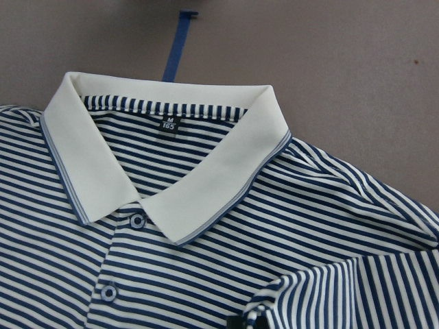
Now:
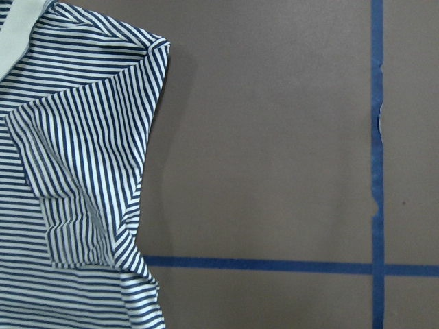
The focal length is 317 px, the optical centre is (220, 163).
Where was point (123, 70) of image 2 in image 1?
[387, 255]
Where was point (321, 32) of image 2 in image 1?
out of view
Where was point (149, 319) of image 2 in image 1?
out of view
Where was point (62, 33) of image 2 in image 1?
[300, 183]
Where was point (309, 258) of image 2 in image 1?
out of view
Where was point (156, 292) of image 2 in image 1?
out of view
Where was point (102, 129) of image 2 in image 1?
out of view
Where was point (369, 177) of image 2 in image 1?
out of view
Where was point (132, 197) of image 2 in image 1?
out of view
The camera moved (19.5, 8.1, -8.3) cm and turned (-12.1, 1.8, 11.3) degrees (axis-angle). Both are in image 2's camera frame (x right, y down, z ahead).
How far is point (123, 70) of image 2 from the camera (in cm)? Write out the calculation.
In image 1: (387, 255)
Lens distortion: small
Corrected for the turn = (387, 255) rotated by (12.1, -1.8, -11.3) degrees = (378, 154)
Shift in x = 378 - 123 = 255 px
Pixels from centre = 378 - 220 = 158 px
Depth = (focal length * move right - pixels from centre * move ahead) / shift = (317 * 19.5 - 158 * (-8.3)) / 255 = (6181.5 - (-1311.4)) / 255 = 7492.9 / 255 = 29.4 cm
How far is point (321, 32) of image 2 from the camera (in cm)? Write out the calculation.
In image 1: out of view, so can't triangulate
Depth: about 28.1 cm
